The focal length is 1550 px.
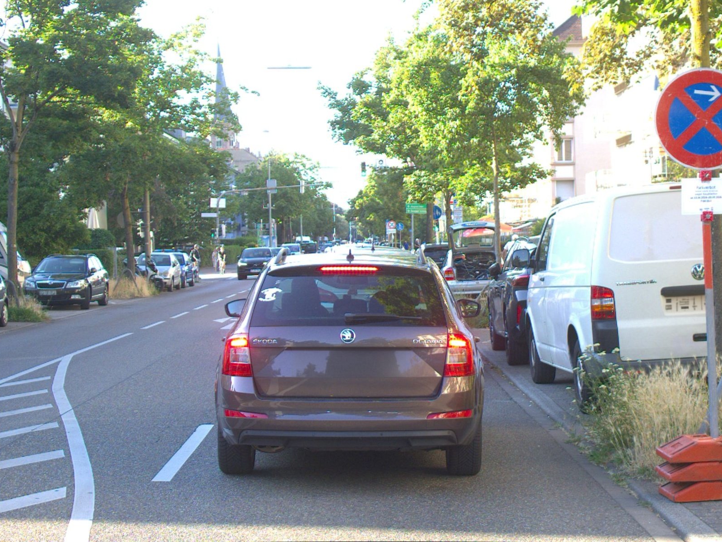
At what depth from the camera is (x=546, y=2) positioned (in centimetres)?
2442

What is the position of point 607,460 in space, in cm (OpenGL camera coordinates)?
(173, -132, -1086)

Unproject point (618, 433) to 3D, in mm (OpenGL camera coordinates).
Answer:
(1866, -1166, -11179)

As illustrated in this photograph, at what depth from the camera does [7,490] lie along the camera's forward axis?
9.70m

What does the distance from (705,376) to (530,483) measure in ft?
4.86

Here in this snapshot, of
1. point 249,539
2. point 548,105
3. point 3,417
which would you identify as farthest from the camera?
point 548,105

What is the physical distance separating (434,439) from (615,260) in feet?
13.9

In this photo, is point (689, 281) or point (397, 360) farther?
point (689, 281)

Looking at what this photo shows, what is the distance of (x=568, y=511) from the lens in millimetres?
9116

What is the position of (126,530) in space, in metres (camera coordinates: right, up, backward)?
(-1.28, -1.40, -8.43)

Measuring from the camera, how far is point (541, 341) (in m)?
16.9

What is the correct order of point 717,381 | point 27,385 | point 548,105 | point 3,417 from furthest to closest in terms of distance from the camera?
point 548,105 → point 27,385 → point 3,417 → point 717,381

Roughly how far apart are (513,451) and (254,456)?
8.63 feet

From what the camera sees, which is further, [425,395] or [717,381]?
[717,381]

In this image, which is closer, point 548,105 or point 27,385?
point 27,385

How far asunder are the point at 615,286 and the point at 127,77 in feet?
75.9

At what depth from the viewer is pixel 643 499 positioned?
9.48m

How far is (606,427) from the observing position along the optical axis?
36.2 ft

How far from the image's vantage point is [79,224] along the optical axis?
189 ft

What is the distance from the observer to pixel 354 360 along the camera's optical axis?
9.16 meters

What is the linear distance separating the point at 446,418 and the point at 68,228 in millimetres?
49158

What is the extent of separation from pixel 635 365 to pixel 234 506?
4743 mm

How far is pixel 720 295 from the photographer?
1081 centimetres
